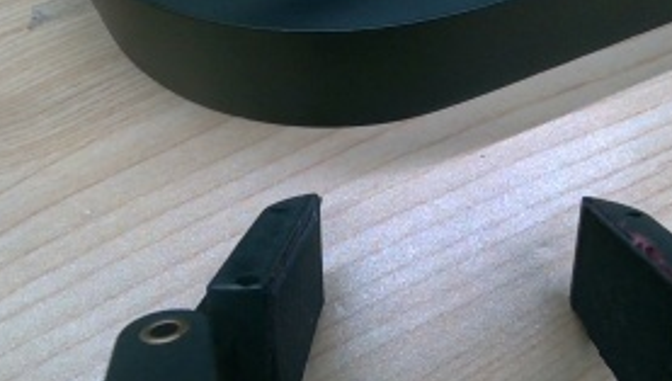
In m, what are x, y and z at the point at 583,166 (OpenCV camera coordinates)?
(0.059, -0.006, 0.120)

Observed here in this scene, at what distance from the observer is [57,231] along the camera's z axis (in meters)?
0.124

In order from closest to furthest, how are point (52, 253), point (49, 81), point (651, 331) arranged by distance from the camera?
point (651, 331)
point (52, 253)
point (49, 81)

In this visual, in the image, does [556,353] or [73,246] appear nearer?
[556,353]

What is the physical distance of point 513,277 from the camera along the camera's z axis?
107 mm

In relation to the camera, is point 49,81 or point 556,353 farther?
point 49,81

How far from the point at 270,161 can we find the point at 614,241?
0.262 ft

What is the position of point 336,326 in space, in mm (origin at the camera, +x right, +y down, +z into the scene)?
(0, 27, 105)

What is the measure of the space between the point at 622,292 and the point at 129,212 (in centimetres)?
10.3

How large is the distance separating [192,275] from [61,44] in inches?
3.35

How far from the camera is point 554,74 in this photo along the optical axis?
0.136 meters

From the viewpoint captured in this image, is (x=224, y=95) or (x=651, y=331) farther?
(x=224, y=95)

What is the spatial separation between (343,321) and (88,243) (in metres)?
0.059

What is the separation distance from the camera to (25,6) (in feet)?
0.550

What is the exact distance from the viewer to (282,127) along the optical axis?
134 millimetres

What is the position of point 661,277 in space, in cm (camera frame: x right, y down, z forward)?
(4.3, 1.1, 6.4)

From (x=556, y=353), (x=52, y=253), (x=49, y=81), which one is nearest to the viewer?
(x=556, y=353)

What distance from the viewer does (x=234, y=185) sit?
4.96 inches

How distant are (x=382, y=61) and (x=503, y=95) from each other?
0.039 m

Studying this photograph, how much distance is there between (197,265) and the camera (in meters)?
0.116

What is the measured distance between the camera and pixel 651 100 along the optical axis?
0.424ft

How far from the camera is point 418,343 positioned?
10.2cm

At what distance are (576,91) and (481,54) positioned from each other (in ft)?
0.107
